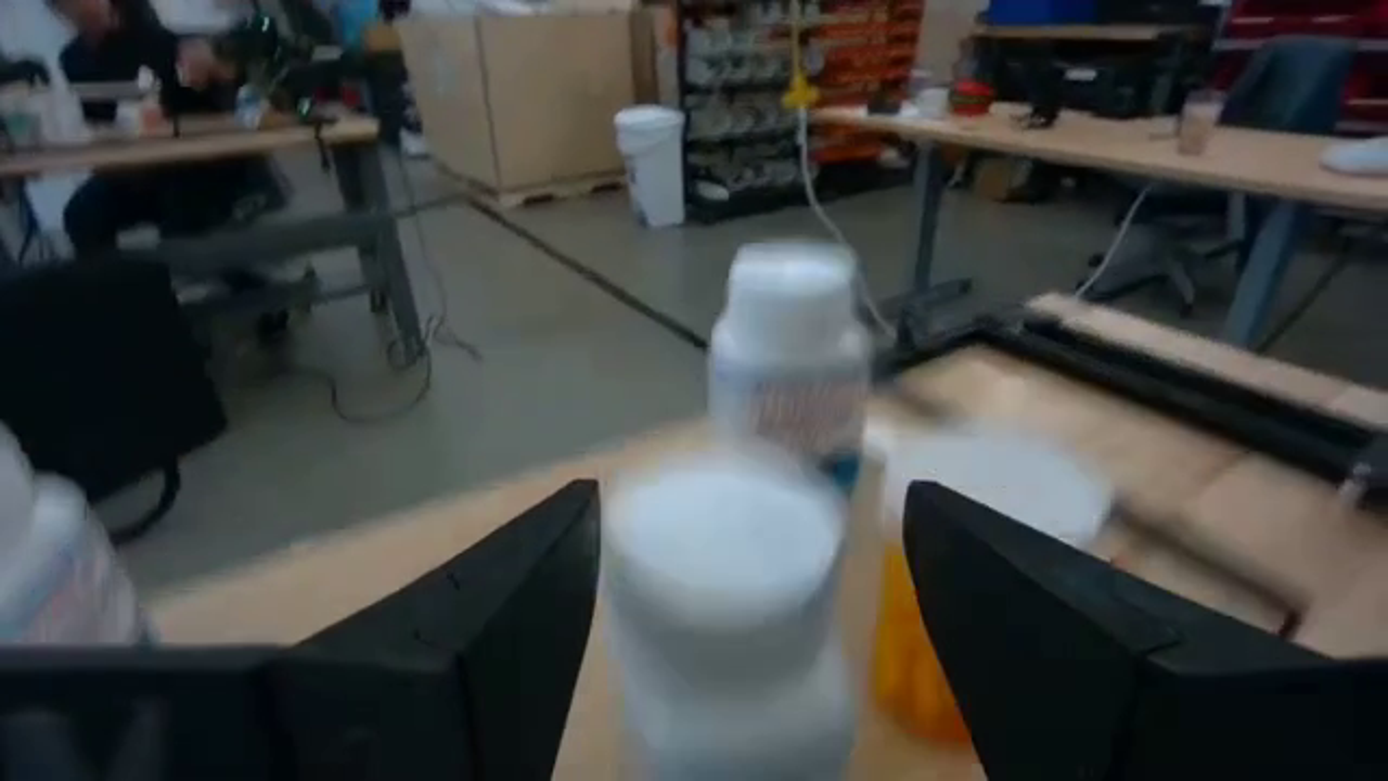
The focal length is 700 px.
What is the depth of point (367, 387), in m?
2.431
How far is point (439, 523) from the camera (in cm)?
24.1
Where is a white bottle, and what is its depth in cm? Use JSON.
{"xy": [792, 339], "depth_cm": 21.4}
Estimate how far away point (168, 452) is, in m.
2.025
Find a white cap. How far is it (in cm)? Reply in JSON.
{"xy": [792, 274], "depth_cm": 21.7}
